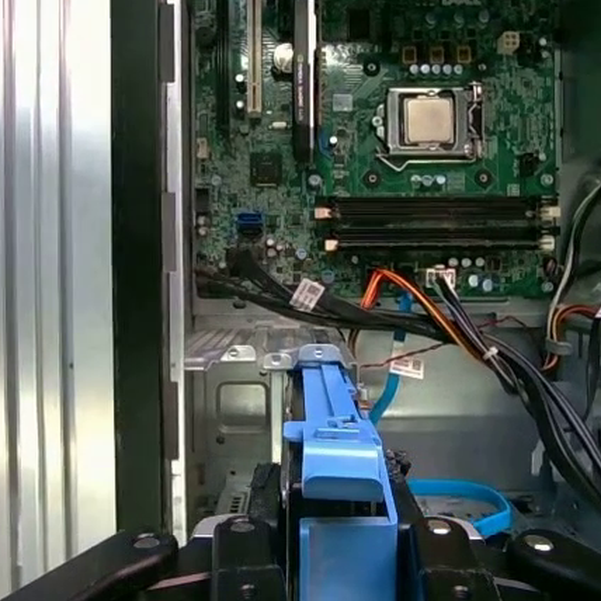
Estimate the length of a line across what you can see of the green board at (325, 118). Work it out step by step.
Actual size ≈ 24.1 cm
Edges: (195, 118), (553, 118)
Size in the image = 553 - 195 = 358 px
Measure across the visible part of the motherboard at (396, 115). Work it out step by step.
Actual size ≈ 24.4 cm
Edges: (193, 115), (555, 115)
Size in the image = 555 - 193 = 362 px
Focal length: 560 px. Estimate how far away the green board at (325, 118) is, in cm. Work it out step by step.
Depth = focal length · actual size / size in the image = 560 · 24.1 / 358 = 37.7 cm
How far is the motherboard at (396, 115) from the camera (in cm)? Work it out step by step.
Depth = focal length · actual size / size in the image = 560 · 24.4 / 362 = 37.7 cm
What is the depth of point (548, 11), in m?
0.372
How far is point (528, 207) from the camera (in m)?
0.365
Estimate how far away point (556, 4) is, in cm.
37.3
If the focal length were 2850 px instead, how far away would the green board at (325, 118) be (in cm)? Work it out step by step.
Depth = focal length · actual size / size in the image = 2850 · 24.1 / 358 = 191.9 cm
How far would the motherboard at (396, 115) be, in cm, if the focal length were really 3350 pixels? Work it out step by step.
Depth = focal length · actual size / size in the image = 3350 · 24.4 / 362 = 225.8 cm
